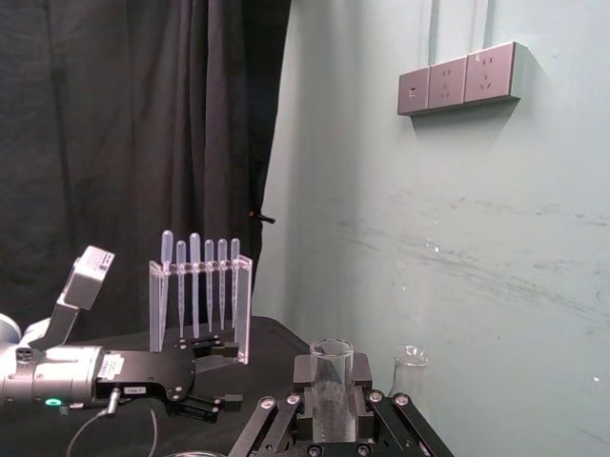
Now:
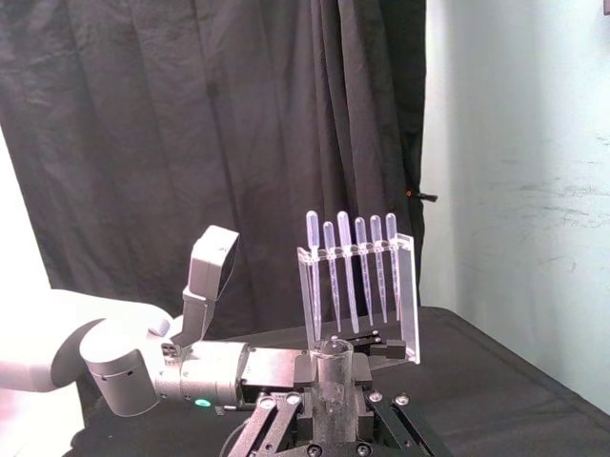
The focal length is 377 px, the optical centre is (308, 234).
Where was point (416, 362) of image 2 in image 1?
[245, 362]
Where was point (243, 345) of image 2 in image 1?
[100, 348]
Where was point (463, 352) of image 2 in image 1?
[282, 354]
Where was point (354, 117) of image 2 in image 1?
[210, 142]
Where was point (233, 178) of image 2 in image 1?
[73, 174]
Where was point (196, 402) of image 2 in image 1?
[47, 401]
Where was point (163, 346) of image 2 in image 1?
[18, 350]
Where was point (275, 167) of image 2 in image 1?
[123, 170]
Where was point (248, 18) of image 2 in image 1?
[111, 14]
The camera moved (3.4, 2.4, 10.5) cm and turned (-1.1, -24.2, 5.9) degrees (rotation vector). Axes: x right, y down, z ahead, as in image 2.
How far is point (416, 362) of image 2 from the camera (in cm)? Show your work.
Same point in image 1: (245, 362)
Lens distortion: small
With the camera's turn undone = (245, 362) rotated by (1.1, 24.2, -5.9) degrees = (420, 355)
Shift in y = 355 - 362 = -7 px, too small to triangulate
Depth: about 55.9 cm
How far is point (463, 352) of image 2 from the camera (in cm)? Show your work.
Same point in image 1: (282, 354)
Lens distortion: small
With the camera's turn undone = (282, 354) rotated by (1.1, 24.2, -5.9) degrees = (460, 348)
Shift in y = 348 - 352 = -4 px, too small to triangulate
Depth: about 57.3 cm
